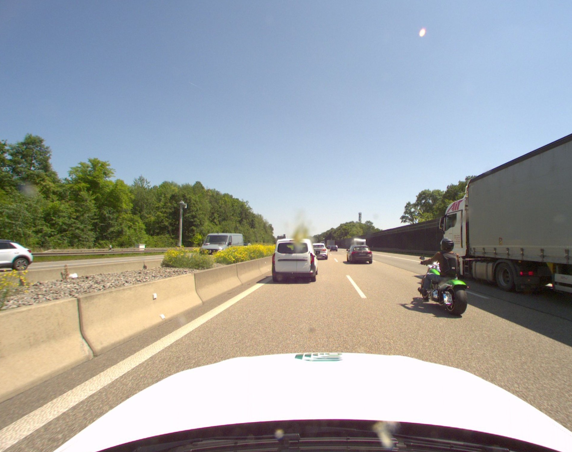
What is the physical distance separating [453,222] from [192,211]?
55.0m

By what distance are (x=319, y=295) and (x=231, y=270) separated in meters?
3.56

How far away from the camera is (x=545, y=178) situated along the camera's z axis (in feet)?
22.7

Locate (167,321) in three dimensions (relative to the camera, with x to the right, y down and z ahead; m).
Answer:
(-2.34, 1.91, 5.98)

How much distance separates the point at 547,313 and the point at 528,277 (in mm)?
2413

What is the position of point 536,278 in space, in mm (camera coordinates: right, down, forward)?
(7233, 1503, 7609)

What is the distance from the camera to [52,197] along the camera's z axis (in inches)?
1641

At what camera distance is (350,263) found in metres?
23.0

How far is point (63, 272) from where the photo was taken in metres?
6.49

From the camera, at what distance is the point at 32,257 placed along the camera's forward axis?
16.3m

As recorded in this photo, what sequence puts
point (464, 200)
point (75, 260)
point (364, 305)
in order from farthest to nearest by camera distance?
1. point (75, 260)
2. point (464, 200)
3. point (364, 305)

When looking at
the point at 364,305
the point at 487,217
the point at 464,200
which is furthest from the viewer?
the point at 464,200

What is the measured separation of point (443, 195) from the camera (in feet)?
246

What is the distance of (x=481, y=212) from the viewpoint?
32.9 feet

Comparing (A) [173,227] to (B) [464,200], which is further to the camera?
(A) [173,227]

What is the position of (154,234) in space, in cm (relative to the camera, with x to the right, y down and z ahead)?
(-2642, 185, 6245)

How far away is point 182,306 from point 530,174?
967 cm

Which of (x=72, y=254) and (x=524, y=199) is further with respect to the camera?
(x=72, y=254)

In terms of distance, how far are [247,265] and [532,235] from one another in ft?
32.8

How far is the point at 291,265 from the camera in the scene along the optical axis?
1085 cm

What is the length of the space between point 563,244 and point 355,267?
13234 mm

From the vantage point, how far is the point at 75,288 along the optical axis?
5697 millimetres

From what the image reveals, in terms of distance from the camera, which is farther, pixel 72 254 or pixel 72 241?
pixel 72 241
